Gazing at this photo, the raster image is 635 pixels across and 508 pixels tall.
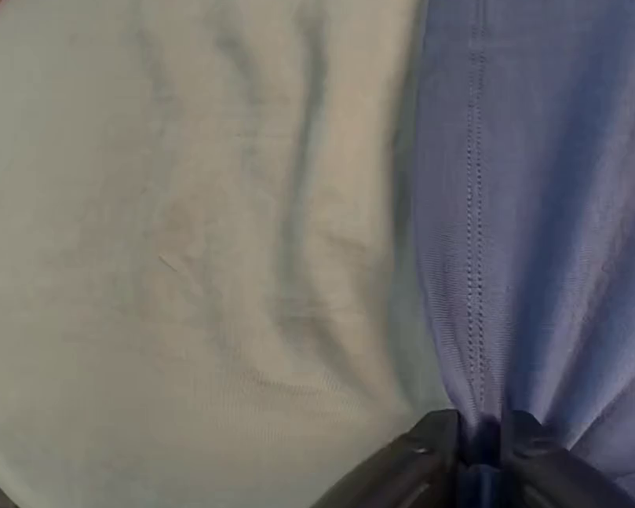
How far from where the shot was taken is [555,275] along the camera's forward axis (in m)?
0.11

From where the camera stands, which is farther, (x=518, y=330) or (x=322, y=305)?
(x=322, y=305)

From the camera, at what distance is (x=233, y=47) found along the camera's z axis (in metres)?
0.19

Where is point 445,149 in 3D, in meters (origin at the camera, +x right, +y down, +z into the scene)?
(0.039, -0.033, 0.135)

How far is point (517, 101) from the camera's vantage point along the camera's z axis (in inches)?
5.01

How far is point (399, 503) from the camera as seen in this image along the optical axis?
73 millimetres

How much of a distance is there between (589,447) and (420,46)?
0.15m

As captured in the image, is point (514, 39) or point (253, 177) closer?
point (514, 39)

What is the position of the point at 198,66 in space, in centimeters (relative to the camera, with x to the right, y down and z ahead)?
(-6.0, -8.3, 19.6)

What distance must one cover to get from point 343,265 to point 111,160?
13.7 cm

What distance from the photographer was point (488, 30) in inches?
5.42

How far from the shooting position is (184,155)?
0.598ft

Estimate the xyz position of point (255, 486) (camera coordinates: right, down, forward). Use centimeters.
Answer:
(-2.6, 7.5, 13.9)

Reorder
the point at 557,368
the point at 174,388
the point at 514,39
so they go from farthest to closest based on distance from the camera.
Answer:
the point at 174,388
the point at 514,39
the point at 557,368

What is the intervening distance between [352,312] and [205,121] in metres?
0.10

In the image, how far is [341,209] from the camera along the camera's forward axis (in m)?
0.14

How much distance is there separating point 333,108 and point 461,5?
2.47 inches

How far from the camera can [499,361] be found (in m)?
0.11

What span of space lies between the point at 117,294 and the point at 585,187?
18.0cm

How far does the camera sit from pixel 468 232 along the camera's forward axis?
12.5 centimetres

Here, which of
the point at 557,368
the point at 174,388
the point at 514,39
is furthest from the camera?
the point at 174,388

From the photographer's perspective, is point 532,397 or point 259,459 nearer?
point 532,397

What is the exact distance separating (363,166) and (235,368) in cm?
7.9
